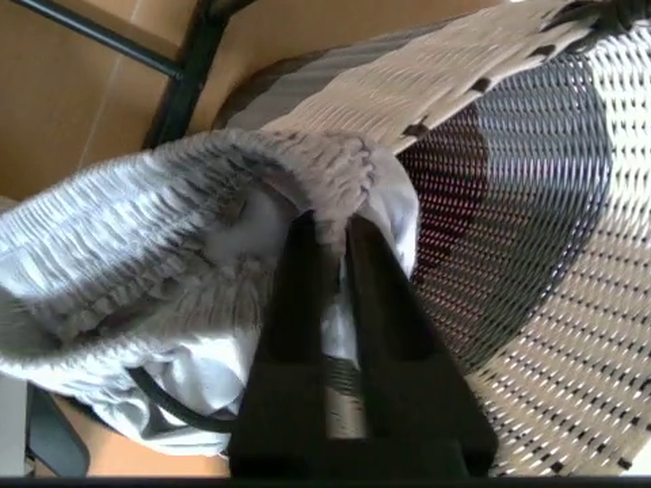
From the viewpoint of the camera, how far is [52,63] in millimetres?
425

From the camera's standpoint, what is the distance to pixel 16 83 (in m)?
0.419

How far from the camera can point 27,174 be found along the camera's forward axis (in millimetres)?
450

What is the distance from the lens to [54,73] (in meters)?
0.429

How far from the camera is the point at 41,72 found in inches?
16.69

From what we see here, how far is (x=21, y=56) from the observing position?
0.412 m

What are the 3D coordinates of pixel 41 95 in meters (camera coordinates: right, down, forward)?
(-0.289, -0.151, 0.431)

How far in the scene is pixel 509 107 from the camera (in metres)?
0.468

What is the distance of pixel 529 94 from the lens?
1.463 feet

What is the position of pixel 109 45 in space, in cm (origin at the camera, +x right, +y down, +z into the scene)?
(-22.2, -20.4, 44.0)

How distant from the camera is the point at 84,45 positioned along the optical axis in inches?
16.98
